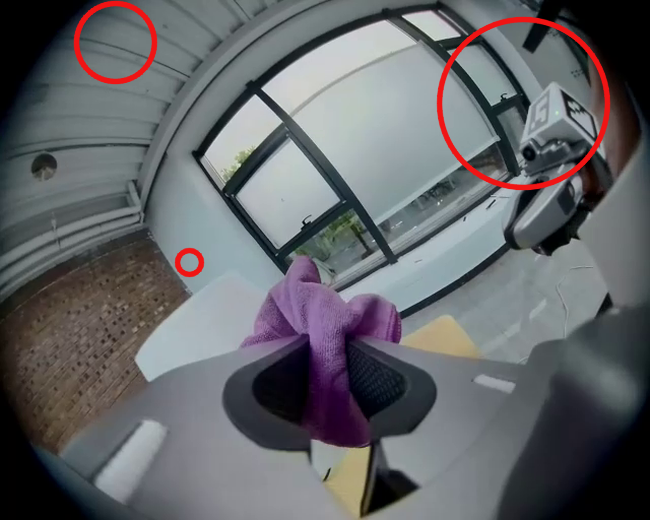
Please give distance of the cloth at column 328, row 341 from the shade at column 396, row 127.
~1534 mm
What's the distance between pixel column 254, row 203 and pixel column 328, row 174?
~746 mm
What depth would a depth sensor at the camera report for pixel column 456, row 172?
~1045 mm
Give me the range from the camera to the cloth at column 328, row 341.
~83 mm
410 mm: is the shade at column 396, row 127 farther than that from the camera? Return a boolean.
True
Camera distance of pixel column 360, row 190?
~1193 mm
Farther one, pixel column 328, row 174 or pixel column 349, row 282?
Pixel column 349, row 282
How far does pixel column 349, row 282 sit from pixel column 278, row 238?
~814 mm
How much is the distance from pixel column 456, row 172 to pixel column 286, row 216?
~1656 mm
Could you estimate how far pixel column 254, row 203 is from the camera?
~1339 mm
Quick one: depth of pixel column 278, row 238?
~1435 mm
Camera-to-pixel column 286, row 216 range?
~1347 mm
